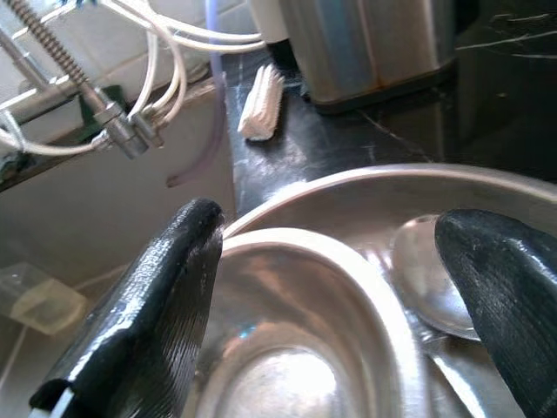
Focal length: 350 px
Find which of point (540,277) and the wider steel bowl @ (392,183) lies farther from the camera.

the wider steel bowl @ (392,183)

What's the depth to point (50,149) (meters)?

0.435 m

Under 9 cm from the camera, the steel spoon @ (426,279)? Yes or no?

no

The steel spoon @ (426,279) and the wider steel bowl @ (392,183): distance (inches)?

1.8 in

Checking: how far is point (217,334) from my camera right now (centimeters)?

15.5 cm

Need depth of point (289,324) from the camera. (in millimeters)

150 mm

